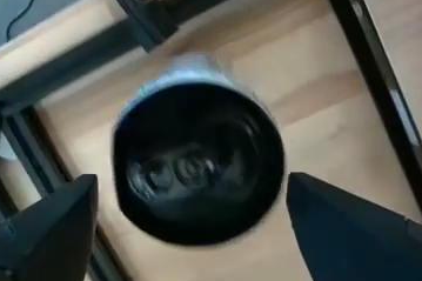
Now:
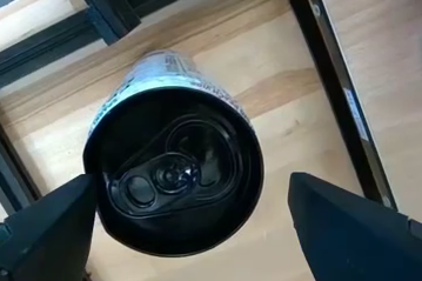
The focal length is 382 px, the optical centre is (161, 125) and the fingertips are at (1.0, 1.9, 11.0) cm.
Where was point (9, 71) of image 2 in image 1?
[54, 80]
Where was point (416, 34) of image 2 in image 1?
out of view
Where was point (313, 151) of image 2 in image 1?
[358, 155]
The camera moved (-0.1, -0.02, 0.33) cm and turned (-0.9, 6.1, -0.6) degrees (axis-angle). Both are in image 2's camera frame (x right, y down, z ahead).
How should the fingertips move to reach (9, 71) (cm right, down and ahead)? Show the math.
Match in image 1: (54, 80)
Lens distortion: small
Without the rotation = (54, 80) rotated by (0.9, -6.1, 0.6) degrees = (9, 71)
Shift in x = 9 - 9 = 0 px, too small to triangulate
Depth ≈ 23.8 cm
Right of the camera = (x - centre x) · depth / focal length = (9 - 161) · 23.8 / 382 = -9.5 cm
Down from the camera = (y - centre y) · depth / focal length = (71 - 125) · 23.8 / 382 = -3.4 cm
Offset = (right, down, depth) - fingertips = (-9.5, -3.4, 23.8) - (1.0, 1.9, 11.0) = (-10.5, -5.3, 12.8) cm
If I closed now, would that point be between the fingertips? no
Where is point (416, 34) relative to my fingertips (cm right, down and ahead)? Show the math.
Match in image 1: out of view, so can't triangulate
Depth ≈ 20.5 cm
Right of the camera ≈ 13.9 cm
Down from the camera ≈ -5.0 cm
Offset = (right, down, depth) - fingertips = (13.9, -5.0, 20.5) - (1.0, 1.9, 11.0) = (12.9, -6.9, 9.5) cm
If I closed now, would that point be between the fingertips? no
